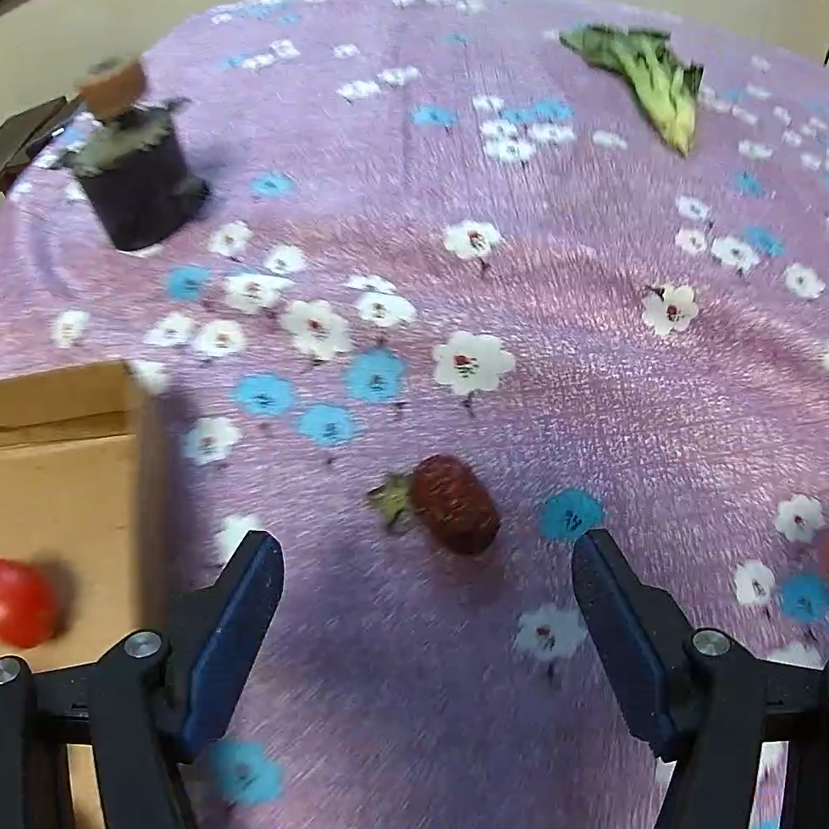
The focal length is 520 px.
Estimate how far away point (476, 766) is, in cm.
12.2
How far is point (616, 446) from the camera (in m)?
0.17
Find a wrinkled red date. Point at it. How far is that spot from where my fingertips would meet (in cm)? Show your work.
Where the fingertips would meet: pixel (425, 538), depth ≈ 13.1 cm
Wrinkled red date: pixel (450, 498), depth ≈ 14.7 cm
Ahead = object depth - fingertip depth = 14.7 - 13.1 = 1.6 cm
Right of the fingertips ≈ 0.7 cm
Down from the fingertips ≈ -0.8 cm
Straight-line distance = sqrt(ahead^2 + right^2 + down^2) = sqrt(1.6^2 + 0.7^2 + (-0.8)^2) = 1.9 cm
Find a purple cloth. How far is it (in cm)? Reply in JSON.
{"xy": [431, 770], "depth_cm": 12.1}
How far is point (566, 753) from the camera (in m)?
0.12
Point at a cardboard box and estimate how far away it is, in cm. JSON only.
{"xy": [40, 467], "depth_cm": 16.1}
